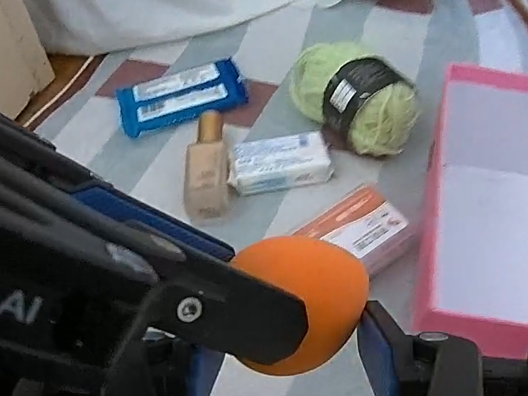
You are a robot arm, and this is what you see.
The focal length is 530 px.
### If I drag the blue wipes pack straight toward the green yarn ball, which way does it move in the image, left or right?
Right.

### If a crop box centered on the blue wipes pack were slid until it was centered on the green yarn ball, would it slide right or left?
Right.

